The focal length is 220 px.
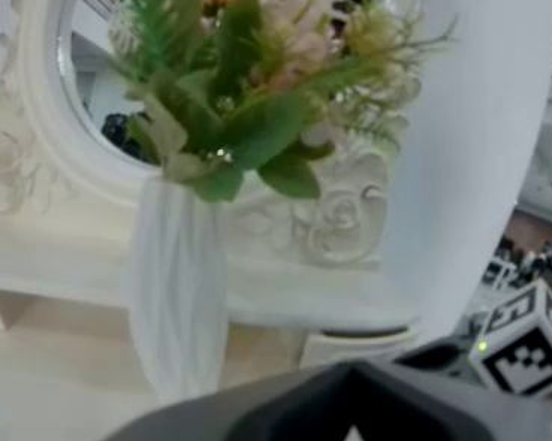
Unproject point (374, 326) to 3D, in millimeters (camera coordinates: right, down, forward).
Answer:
(110, 125, 226)

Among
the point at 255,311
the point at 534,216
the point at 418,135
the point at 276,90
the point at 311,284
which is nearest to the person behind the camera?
the point at 276,90

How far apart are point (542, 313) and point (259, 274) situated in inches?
11.67

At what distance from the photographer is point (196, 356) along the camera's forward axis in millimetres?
146

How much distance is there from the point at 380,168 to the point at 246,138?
10.54 inches

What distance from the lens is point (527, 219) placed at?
10.501ft

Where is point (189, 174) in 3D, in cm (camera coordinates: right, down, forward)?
(-4.3, -2.3, 11.5)

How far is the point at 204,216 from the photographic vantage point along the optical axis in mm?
132

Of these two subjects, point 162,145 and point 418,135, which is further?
point 418,135

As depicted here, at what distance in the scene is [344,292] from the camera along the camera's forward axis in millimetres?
287

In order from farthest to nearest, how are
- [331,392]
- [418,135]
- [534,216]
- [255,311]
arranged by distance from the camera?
[534,216], [418,135], [255,311], [331,392]

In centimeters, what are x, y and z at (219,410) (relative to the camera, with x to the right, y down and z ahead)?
(-2.1, 5.6, 5.7)

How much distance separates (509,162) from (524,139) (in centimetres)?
9.8

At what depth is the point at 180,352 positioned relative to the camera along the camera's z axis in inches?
5.40

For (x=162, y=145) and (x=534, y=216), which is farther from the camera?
(x=534, y=216)

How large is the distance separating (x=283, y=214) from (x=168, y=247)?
0.203 meters

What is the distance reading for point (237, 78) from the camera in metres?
0.095

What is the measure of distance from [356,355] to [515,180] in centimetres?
64.4

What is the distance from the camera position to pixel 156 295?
128 mm

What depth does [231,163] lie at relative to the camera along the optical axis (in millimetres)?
104

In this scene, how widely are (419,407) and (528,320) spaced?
4.89 inches

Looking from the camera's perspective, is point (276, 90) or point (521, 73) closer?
point (276, 90)

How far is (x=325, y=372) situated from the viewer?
0.275 feet
